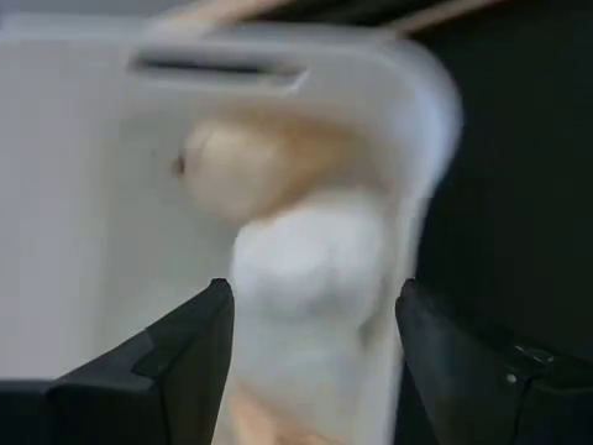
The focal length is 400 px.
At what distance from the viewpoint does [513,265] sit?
6.59 inches

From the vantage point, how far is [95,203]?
0.592 feet

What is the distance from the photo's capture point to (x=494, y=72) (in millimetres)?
165

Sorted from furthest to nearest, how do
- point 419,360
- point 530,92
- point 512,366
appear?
point 530,92 > point 419,360 > point 512,366

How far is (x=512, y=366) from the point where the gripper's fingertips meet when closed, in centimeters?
5.5

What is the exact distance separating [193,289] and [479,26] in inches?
6.51

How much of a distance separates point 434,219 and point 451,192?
0.013 m

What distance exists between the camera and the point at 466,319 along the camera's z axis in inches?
3.13

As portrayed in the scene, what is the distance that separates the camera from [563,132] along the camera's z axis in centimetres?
16.3

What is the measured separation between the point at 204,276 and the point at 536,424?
0.145 meters

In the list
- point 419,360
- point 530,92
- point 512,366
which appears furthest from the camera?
point 530,92

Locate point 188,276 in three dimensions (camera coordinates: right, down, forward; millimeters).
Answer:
(-50, 25, 181)

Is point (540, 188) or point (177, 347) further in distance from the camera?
point (540, 188)

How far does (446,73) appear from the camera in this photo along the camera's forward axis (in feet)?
0.551

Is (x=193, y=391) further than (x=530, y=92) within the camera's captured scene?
No

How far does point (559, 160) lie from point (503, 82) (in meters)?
0.038

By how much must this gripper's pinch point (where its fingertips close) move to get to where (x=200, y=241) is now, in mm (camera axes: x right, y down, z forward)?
(-49, -12, 69)

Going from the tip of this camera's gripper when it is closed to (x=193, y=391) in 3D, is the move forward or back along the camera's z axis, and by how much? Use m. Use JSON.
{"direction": "back", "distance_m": 0.037}

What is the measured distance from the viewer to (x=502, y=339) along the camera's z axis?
0.071 m

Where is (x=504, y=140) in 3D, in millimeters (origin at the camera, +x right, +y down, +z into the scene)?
(84, -33, 166)

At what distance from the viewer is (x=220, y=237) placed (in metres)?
0.176

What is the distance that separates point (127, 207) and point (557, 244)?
0.608ft

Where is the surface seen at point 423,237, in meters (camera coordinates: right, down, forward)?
(0.053, 0.007, 0.172)

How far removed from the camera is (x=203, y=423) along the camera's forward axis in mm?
79

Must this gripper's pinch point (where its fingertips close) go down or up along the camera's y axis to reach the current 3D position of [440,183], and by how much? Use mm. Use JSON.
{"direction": "up", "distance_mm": 36}

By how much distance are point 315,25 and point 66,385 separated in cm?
16.1

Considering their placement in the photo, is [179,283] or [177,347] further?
[179,283]
